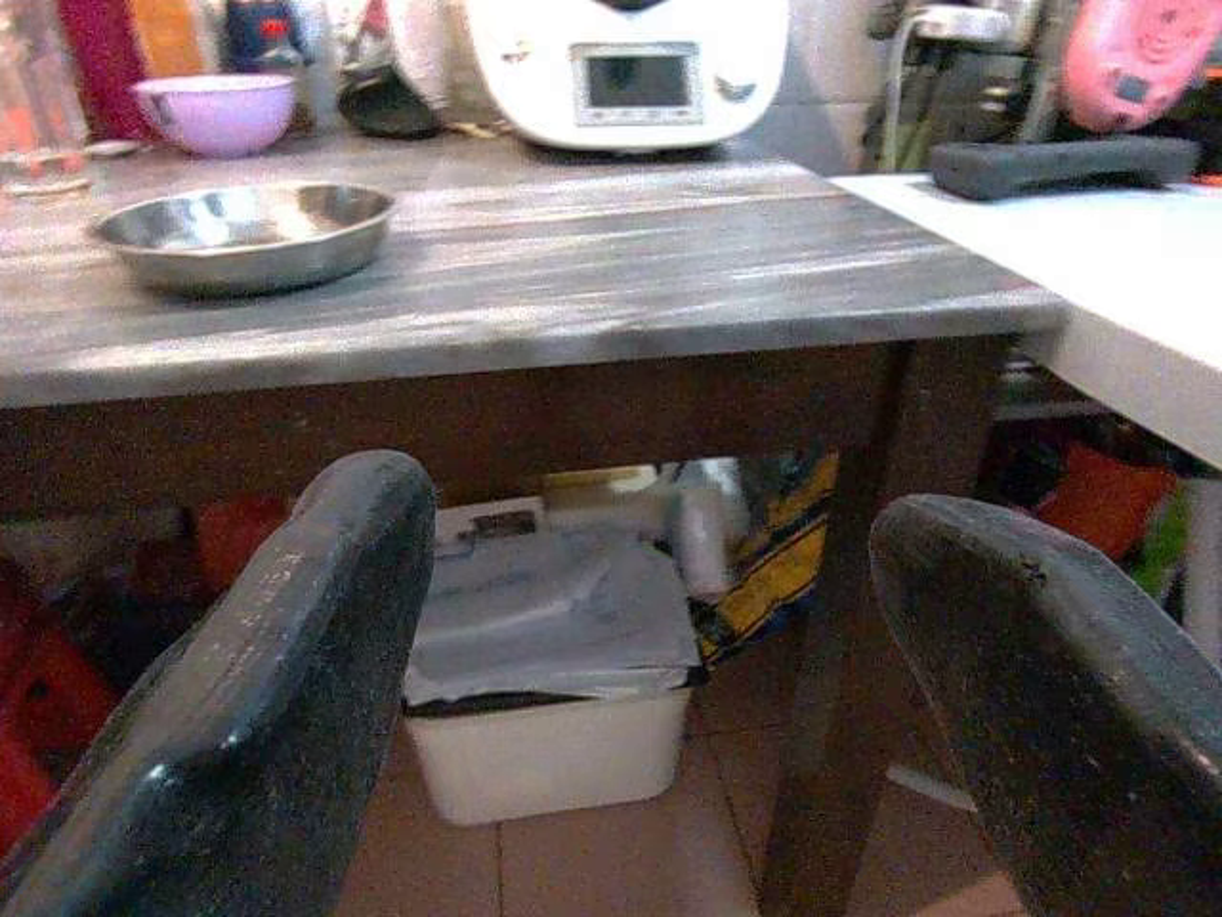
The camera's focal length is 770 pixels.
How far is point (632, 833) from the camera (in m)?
0.929
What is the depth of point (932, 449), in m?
0.446
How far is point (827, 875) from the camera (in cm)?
72.9
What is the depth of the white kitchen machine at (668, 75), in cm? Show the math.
True size ≈ 27.0 cm
Edge pixels: (484, 75), (779, 75)
Size in the image = 779 - 484 = 295 px
Depth = focal length · true size / size in the image = 770 · 27.0 / 295 = 70.5 cm
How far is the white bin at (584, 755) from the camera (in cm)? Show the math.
True size ≈ 30.4 cm
Edge pixels: (423, 771), (678, 746)
Size in the image = √((678 - 423)² + (771 - 746)²) = 256 px
Depth = focal length · true size / size in the image = 770 · 30.4 / 256 = 91.4 cm
